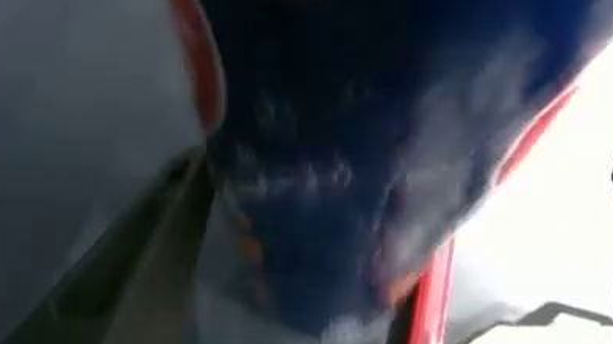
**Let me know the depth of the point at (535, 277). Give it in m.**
1.073 m

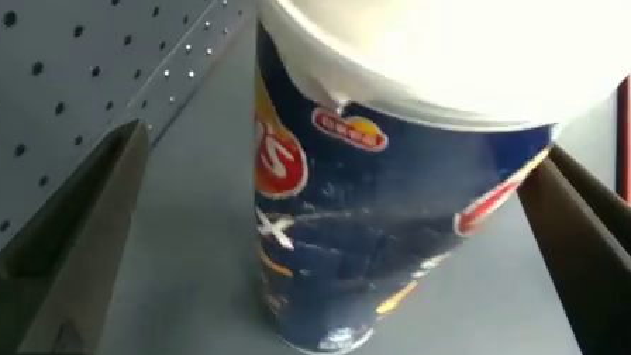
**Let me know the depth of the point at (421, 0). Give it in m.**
0.068 m

